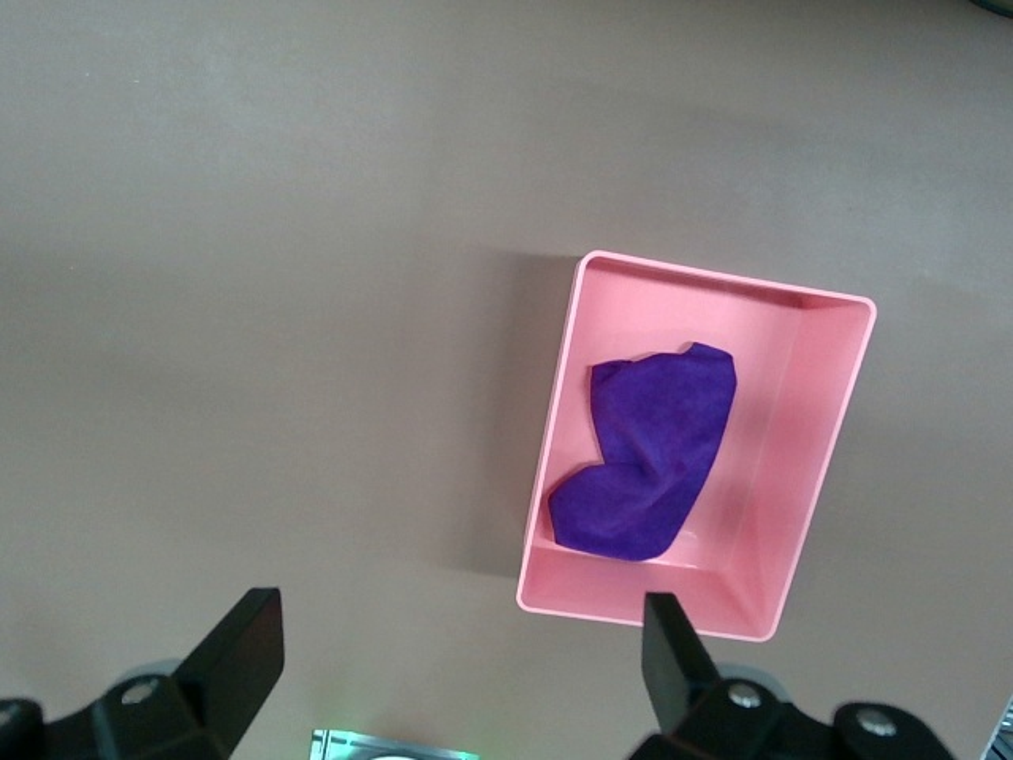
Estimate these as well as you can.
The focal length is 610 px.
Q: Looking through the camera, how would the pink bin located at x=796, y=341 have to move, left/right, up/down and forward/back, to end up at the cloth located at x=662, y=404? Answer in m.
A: 0.130 metres left / 0.060 metres down / 0.006 metres back.
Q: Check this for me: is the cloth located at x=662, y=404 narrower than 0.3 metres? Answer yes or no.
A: Yes.
